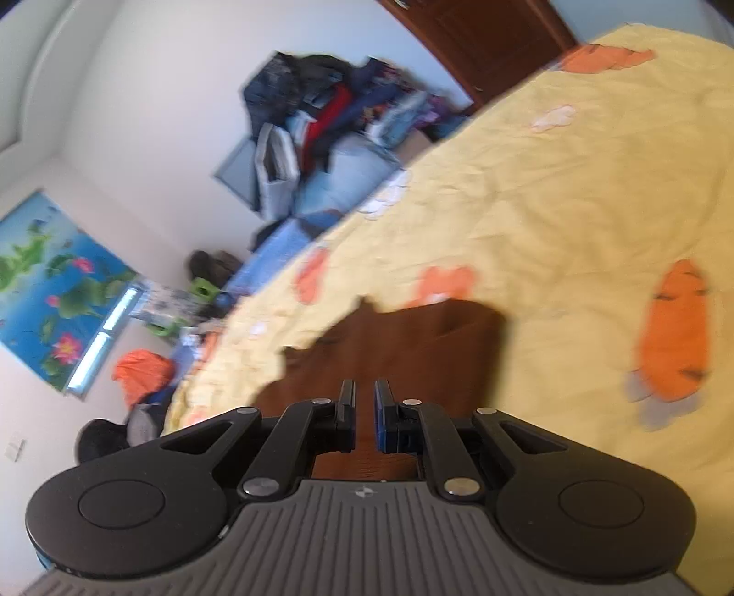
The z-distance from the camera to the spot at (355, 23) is 1616 millimetres.
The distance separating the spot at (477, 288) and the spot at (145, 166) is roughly 3019 millimetres.
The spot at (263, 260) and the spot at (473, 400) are 926 millimetres apart.
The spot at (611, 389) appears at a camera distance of 141 millimetres.
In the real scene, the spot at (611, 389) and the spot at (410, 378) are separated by 139 millimetres, point to point.
